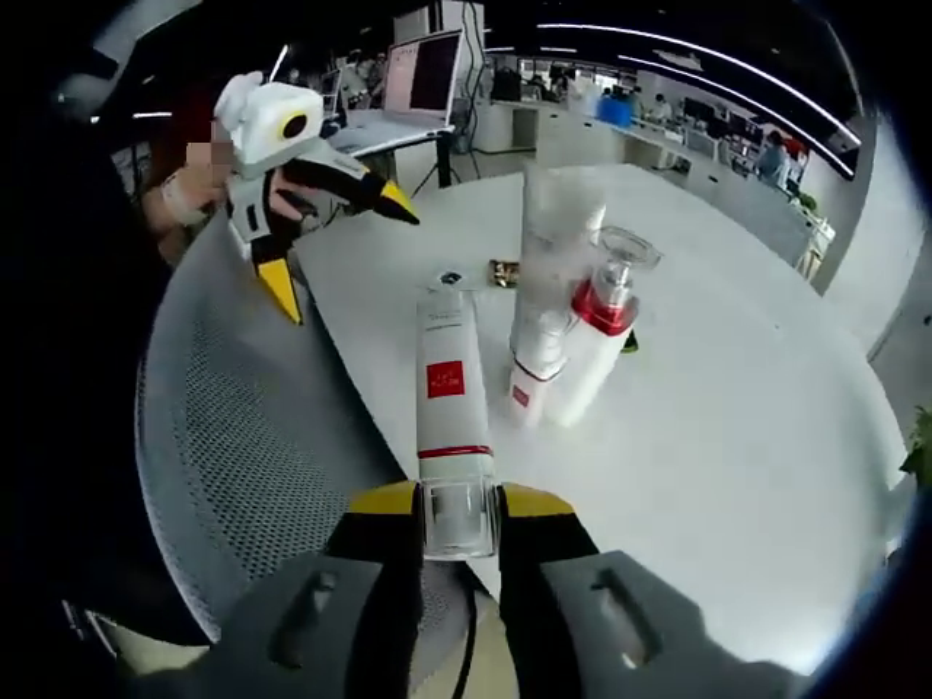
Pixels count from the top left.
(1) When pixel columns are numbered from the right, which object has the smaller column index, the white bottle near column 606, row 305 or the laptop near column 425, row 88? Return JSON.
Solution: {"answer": "the white bottle"}
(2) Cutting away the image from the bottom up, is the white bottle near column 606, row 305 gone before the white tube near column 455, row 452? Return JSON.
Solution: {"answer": "no"}
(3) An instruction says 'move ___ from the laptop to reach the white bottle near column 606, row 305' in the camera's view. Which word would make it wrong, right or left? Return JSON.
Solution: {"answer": "left"}
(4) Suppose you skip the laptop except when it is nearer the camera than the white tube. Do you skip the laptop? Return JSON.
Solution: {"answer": "yes"}
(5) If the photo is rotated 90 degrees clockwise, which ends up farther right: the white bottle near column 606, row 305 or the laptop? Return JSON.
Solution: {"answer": "the laptop"}
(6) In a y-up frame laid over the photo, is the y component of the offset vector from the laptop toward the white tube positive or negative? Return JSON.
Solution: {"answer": "negative"}
